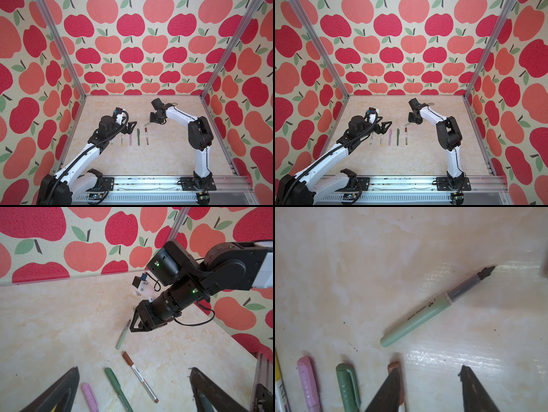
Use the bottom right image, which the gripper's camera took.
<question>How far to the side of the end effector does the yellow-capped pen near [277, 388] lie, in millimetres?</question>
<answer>left by 204 mm</answer>
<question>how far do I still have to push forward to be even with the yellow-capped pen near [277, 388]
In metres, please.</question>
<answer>0.070 m</answer>
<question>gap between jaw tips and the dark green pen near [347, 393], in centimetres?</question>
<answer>13.5 cm</answer>
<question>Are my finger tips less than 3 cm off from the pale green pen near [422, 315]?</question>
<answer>no</answer>
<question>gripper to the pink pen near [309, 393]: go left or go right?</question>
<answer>left</answer>
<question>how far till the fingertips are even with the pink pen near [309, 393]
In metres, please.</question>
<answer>0.054 m</answer>
